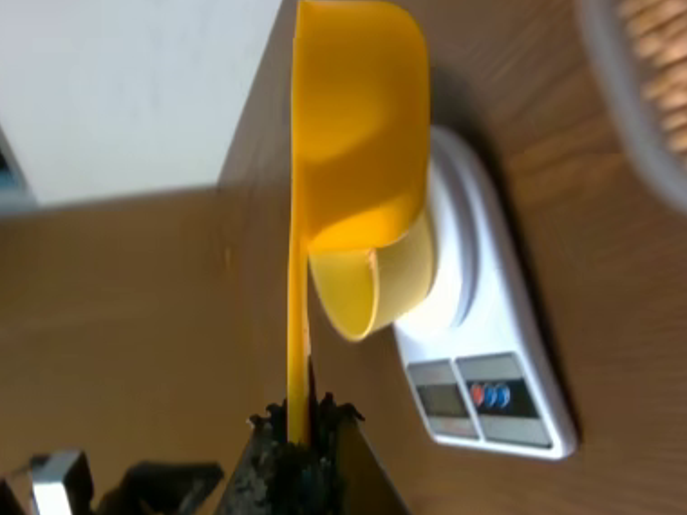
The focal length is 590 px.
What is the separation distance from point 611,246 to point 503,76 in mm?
115

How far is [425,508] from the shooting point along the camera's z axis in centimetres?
52.9

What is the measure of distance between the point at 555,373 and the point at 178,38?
0.562 m

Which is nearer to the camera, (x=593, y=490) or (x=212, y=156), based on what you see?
(x=593, y=490)

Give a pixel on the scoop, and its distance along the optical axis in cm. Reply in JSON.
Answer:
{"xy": [357, 123], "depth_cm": 12.3}

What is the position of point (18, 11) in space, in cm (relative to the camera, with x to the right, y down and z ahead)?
(-33.5, -25.4, 56.8)

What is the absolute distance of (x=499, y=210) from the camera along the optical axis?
350mm

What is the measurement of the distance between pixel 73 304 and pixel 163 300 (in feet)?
0.550

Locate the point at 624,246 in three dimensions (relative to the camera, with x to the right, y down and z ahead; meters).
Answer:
(0.130, -0.005, 0.286)

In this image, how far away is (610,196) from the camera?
0.288m

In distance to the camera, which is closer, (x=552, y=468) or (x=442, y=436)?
(x=552, y=468)

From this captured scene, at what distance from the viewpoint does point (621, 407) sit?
0.304 meters

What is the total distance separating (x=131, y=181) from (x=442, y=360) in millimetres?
837

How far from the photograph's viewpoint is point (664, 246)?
266 mm

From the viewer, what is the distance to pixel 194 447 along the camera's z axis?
107.7 cm

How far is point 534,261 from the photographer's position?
34.3cm

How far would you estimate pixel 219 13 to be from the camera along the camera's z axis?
64.8cm

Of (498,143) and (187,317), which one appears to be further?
(187,317)
